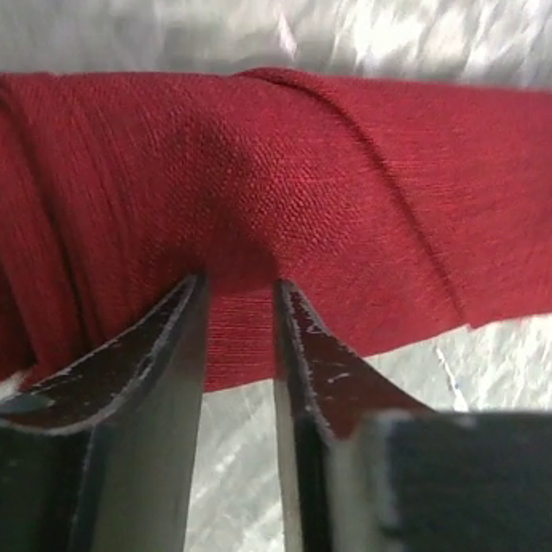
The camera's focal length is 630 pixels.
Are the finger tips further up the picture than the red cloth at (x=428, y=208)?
no

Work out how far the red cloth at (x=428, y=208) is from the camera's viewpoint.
17.3 cm

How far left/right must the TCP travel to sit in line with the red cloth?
5.1 cm right

